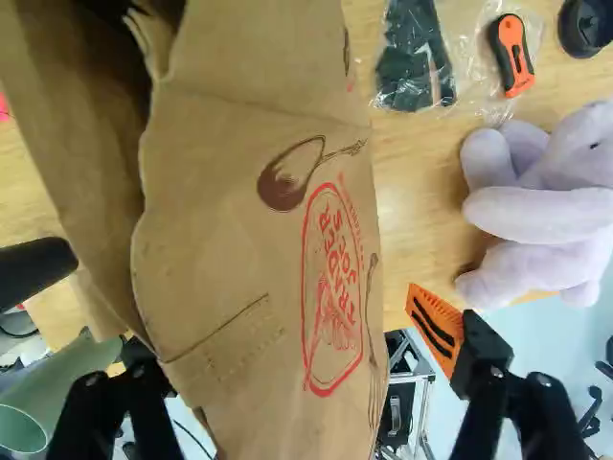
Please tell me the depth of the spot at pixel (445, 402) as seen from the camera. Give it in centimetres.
149 cm
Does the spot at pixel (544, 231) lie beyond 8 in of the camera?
yes
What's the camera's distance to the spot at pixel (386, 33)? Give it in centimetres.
30 cm
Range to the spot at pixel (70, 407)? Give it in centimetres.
9 cm
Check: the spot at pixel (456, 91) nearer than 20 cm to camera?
no
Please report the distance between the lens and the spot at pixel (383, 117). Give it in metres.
0.33 m
